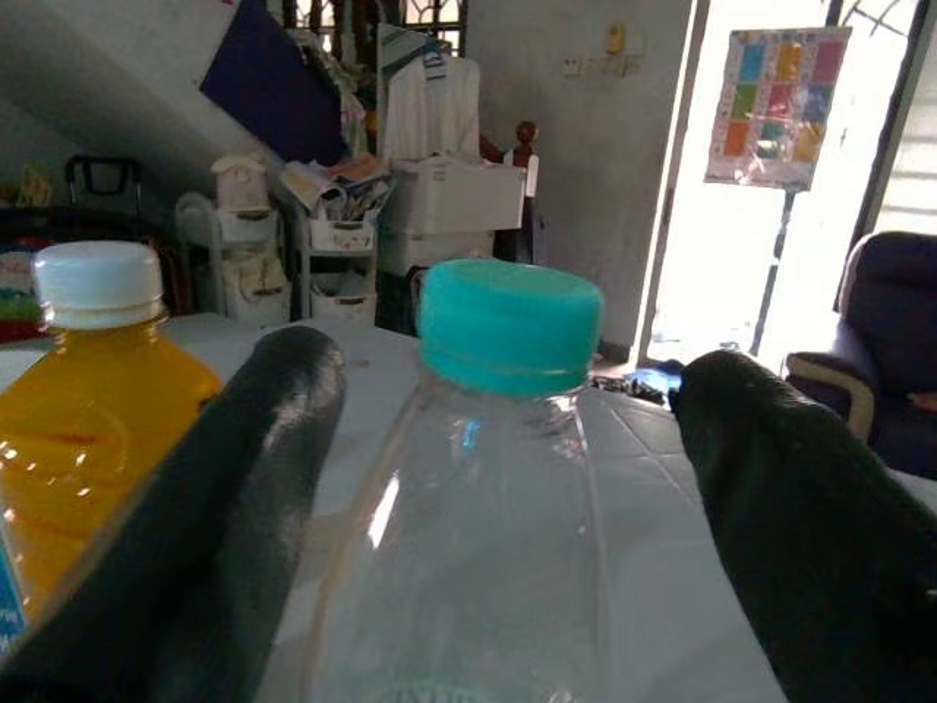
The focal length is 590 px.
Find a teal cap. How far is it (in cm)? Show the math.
Position in the image: (505, 328)
Edge pixels: (421, 315), (596, 340)
Span in the image = √((596 − 421)² + (340 − 315)²) = 177 px
Real span ≈ 2.5 cm
Depth = focal length × real span ÷ span in the image = 590 × 2.5 ÷ 177 = 8.3 cm
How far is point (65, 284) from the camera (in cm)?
15.5
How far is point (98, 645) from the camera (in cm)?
5.1
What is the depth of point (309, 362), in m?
0.09
